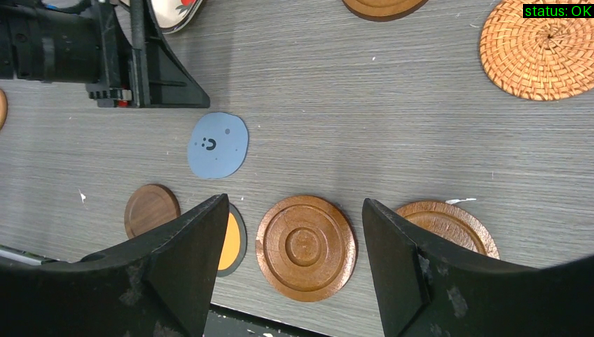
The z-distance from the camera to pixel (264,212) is 0.344 metres.
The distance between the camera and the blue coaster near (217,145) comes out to 0.370 metres.
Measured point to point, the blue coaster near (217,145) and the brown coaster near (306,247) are 0.162 metres apart.
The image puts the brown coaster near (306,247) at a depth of 0.321 metres.
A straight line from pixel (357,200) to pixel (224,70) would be 0.225 metres long.
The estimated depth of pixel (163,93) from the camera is 0.292 metres.
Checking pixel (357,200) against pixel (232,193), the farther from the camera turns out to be pixel (232,193).
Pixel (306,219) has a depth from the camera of 0.318 metres.
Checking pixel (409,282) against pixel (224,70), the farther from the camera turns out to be pixel (224,70).
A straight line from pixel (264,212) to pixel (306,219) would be 0.054 metres long.
